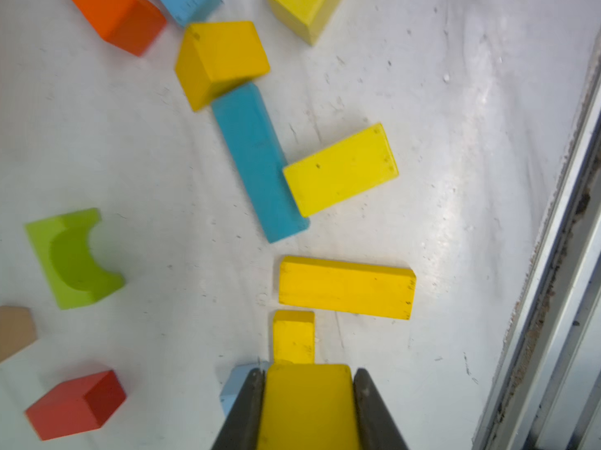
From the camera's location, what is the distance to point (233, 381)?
205mm

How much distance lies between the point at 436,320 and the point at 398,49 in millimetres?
169

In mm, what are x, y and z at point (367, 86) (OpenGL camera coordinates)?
(41, 78, -167)

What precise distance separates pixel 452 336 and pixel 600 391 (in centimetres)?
11.5

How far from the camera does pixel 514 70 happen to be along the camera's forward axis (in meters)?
0.157

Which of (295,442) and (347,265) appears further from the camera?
(347,265)

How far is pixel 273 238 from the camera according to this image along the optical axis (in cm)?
18.1

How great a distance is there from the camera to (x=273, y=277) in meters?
0.203

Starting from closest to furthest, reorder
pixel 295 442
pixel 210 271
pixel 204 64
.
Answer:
1. pixel 295 442
2. pixel 204 64
3. pixel 210 271

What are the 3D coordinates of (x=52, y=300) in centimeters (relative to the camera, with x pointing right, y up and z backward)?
(-20.2, -5.8, -22.8)

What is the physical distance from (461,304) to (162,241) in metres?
0.218

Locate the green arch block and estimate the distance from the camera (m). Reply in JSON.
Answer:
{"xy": [73, 259], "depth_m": 0.198}

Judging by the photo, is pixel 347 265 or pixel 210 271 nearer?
pixel 347 265

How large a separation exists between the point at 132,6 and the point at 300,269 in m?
0.169

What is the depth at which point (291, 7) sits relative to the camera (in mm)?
141

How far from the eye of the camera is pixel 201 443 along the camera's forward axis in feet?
0.810

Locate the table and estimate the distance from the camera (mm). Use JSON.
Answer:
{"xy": [465, 119], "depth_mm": 165}

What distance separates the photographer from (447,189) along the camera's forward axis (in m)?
0.175

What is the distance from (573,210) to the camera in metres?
0.177
